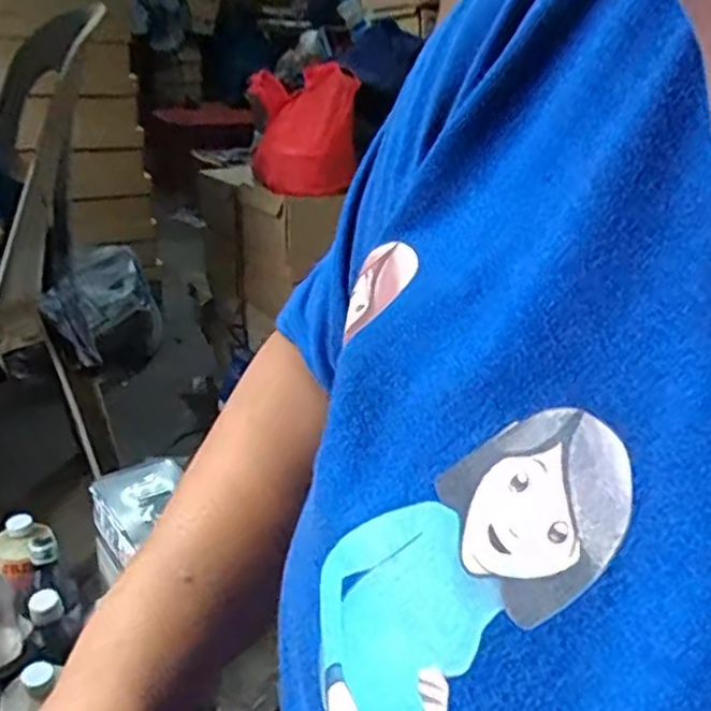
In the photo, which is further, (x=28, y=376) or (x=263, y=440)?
(x=28, y=376)

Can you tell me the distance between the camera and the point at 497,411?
0.180 metres

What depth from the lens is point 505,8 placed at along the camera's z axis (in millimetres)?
214

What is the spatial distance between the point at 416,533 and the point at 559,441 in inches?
1.54

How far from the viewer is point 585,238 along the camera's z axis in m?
0.181

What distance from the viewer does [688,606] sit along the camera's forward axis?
13.7cm

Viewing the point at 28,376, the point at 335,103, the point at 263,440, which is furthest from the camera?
the point at 28,376

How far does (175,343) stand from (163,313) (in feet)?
0.274

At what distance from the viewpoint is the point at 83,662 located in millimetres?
279

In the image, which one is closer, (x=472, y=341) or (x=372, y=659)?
(x=372, y=659)

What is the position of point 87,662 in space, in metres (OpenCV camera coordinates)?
(-0.100, 0.115, 0.277)

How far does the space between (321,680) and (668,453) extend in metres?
0.094

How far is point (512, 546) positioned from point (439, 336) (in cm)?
6.1

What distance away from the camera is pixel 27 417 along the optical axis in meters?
1.384

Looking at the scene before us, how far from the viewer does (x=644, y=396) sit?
0.520 feet

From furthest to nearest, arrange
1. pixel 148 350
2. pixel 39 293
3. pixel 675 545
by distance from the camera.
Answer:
pixel 148 350, pixel 39 293, pixel 675 545

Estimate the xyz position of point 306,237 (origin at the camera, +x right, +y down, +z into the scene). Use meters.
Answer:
(-0.076, -0.183, 1.155)

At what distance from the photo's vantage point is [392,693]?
159 mm

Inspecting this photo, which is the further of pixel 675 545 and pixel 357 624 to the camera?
pixel 357 624

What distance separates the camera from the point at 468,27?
0.230 metres

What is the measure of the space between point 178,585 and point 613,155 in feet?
0.725

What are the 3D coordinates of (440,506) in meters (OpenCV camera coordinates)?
(0.020, 0.036, 0.175)

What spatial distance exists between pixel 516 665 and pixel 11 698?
75.1 cm
